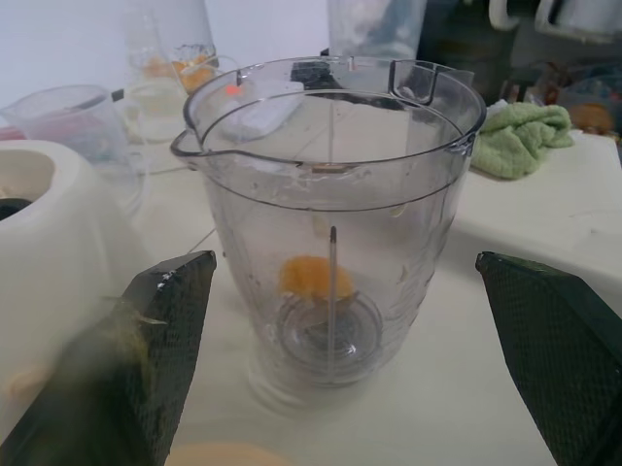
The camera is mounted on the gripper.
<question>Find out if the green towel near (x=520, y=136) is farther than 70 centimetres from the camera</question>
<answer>No</answer>
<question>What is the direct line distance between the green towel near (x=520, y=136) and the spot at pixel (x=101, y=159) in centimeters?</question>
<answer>I get 47.0 centimetres.</answer>
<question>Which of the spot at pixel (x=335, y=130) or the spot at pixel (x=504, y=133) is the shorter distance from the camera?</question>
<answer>The spot at pixel (x=335, y=130) is in front.</answer>
